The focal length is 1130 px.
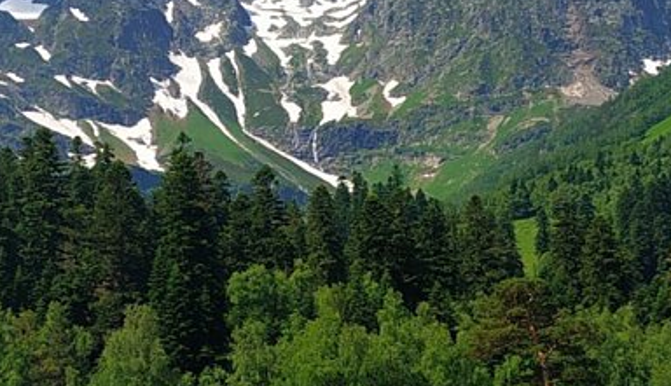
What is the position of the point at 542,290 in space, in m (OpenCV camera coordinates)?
(12.20, 5.75, 67.46)

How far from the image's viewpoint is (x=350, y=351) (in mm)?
76519

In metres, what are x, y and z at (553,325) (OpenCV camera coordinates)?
(12.79, 7.80, 67.42)

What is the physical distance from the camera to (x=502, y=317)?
67735 millimetres

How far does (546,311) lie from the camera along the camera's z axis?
6750 centimetres

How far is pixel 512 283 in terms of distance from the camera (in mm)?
67192

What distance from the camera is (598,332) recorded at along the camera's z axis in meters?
80.8

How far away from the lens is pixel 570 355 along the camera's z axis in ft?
220

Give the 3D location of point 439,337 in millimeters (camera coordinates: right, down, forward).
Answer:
(7200, 10049, 79233)

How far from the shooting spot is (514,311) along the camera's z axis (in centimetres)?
6699

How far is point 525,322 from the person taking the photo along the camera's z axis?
2657 inches

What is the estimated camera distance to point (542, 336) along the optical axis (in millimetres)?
66657
